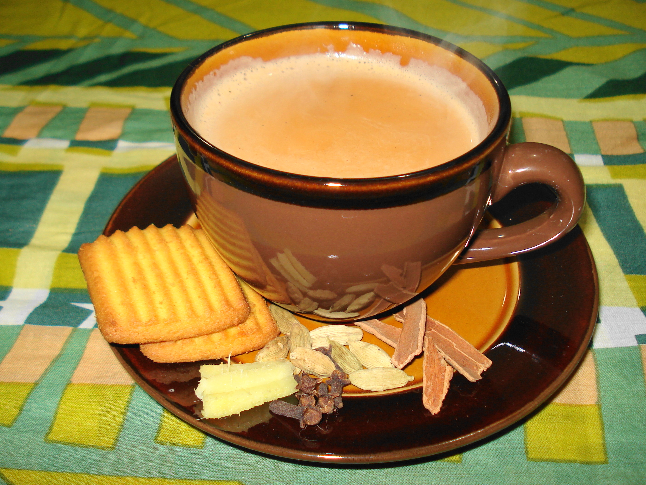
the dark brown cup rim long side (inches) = 3
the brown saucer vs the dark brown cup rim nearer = dark brown cup rim
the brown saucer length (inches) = 6
